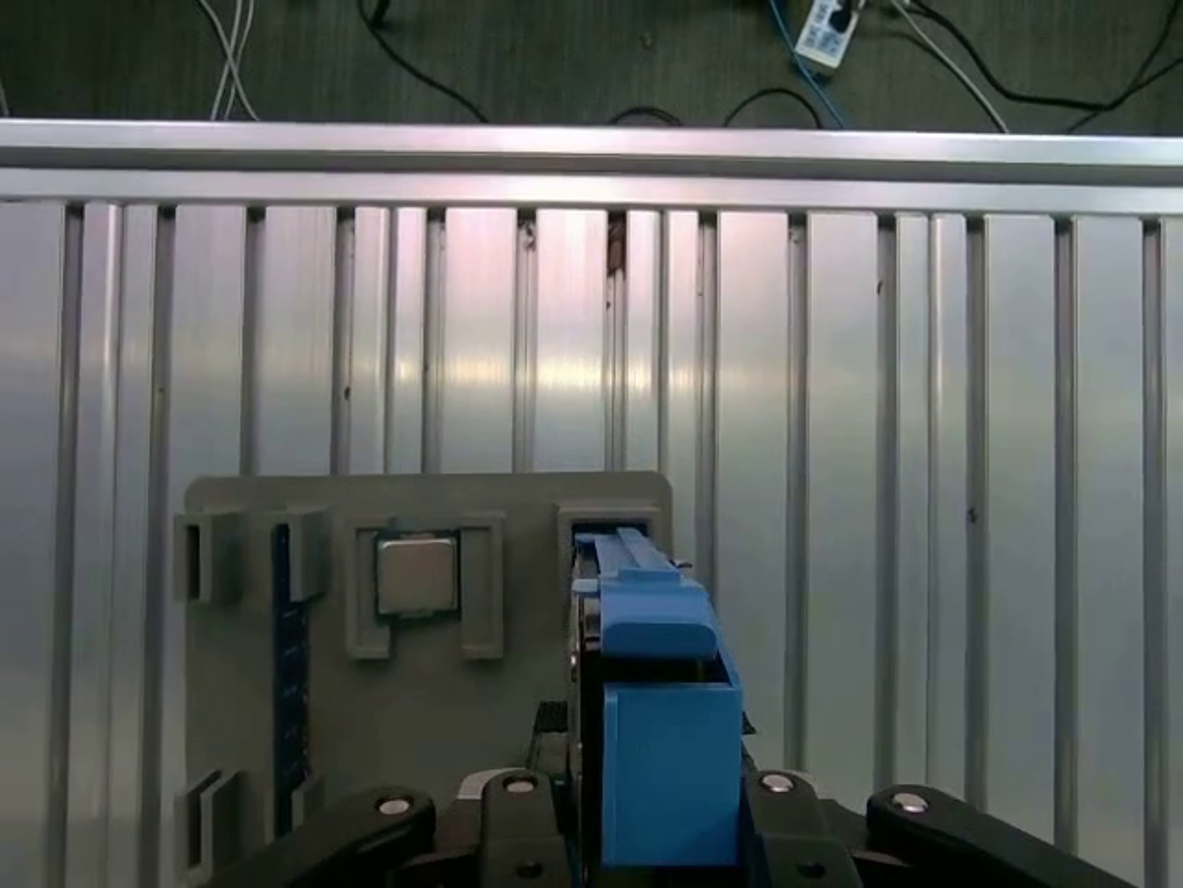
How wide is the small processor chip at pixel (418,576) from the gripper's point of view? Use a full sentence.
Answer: The small processor chip at pixel (418,576) is approximately 0.033 metres in width.
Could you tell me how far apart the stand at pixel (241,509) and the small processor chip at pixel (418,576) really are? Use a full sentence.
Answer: Taking depth into account, the stand at pixel (241,509) and the small processor chip at pixel (418,576) are 0.082 metres apart.
